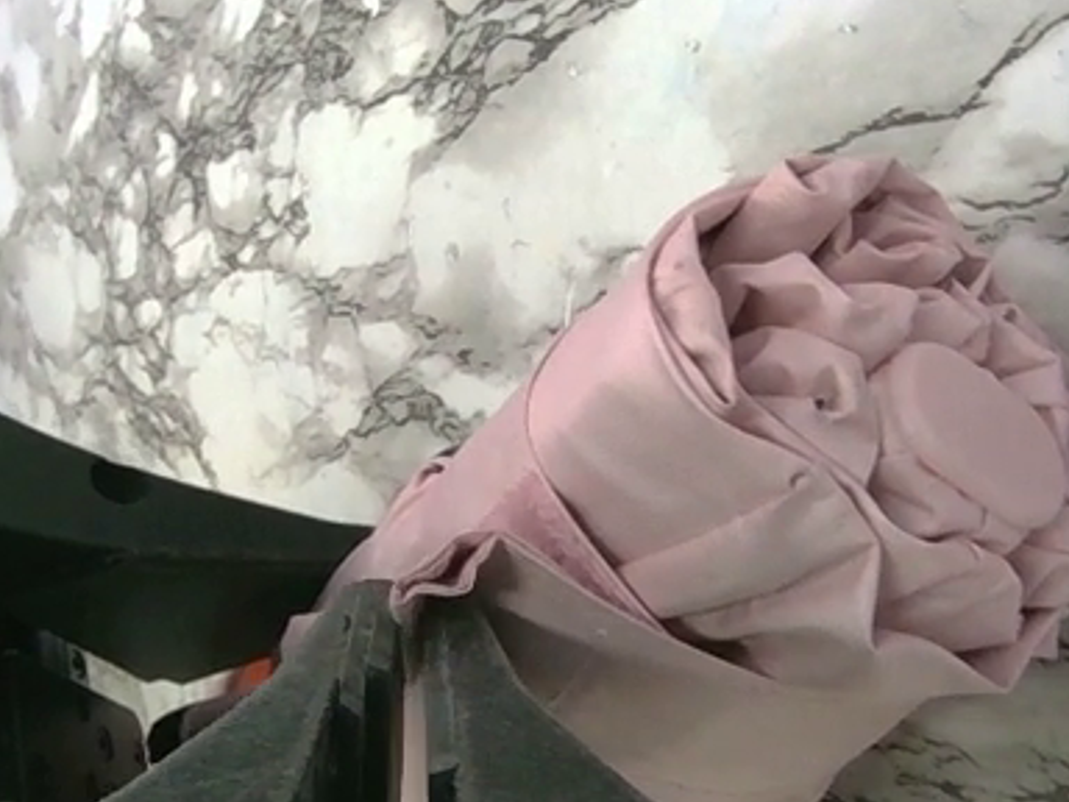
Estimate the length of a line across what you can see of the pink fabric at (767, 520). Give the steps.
Real size ≈ 5.6 cm
Endpoints: (574, 326), (942, 695)
Size in the image = √((942 − 574)² + (695 − 326)²) = 521 px
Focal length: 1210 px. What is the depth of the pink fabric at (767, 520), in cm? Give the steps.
Depth = focal length × real size / size in the image = 1210 × 5.6 / 521 = 13.0 cm
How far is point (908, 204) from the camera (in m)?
0.140
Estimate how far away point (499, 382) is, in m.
0.237
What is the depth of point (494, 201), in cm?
23.6
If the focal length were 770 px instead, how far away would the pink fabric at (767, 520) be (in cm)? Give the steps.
Depth = focal length × real size / size in the image = 770 × 5.6 / 521 = 8.3 cm
